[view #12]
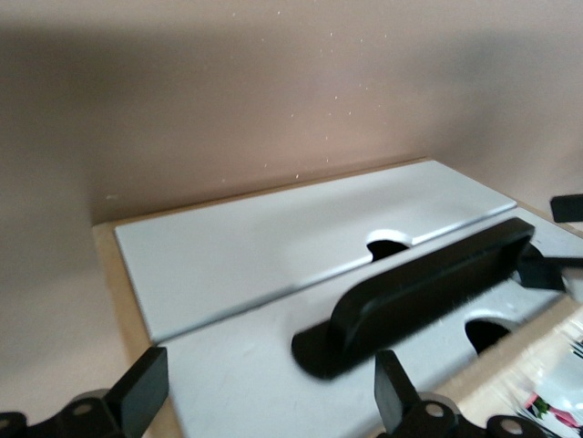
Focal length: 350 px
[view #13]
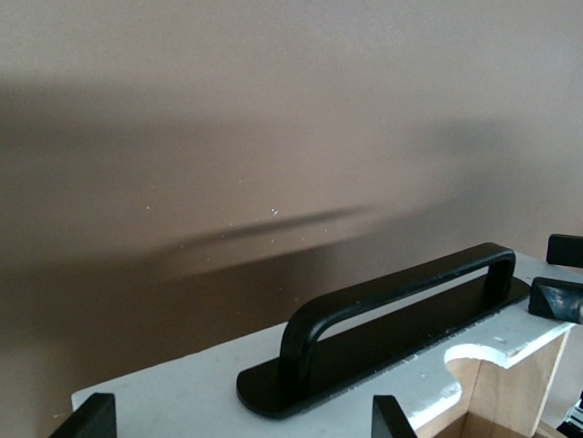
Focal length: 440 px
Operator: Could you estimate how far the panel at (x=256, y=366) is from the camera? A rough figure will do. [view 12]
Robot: 0.17 m
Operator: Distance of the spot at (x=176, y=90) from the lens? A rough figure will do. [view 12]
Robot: 0.23 m
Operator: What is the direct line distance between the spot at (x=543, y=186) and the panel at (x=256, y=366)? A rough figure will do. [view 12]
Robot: 0.74 m
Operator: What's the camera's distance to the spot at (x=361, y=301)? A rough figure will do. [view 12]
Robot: 0.17 m
